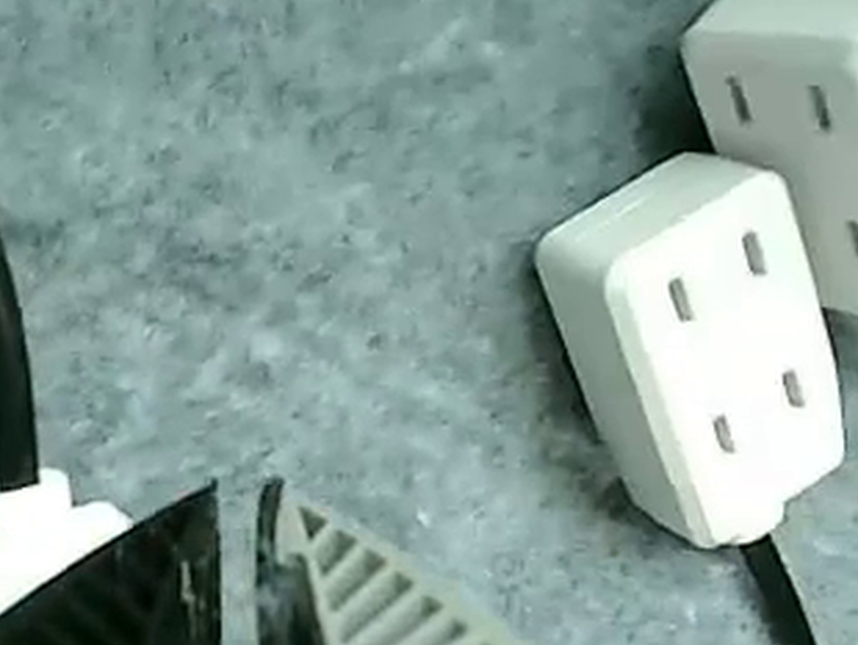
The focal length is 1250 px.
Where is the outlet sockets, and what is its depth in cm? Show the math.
Position in the image: (732, 339)
Endpoints: (641, 178), (773, 528)
Apparent size = √((773 − 641)² + (528 − 178)²) = 374 px
Actual size ≈ 5.3 cm
Distance from the camera = focal length × actual size / apparent size = 1250 × 5.3 / 374 = 17.7 cm
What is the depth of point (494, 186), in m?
0.17
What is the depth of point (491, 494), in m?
0.18
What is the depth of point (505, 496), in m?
0.18
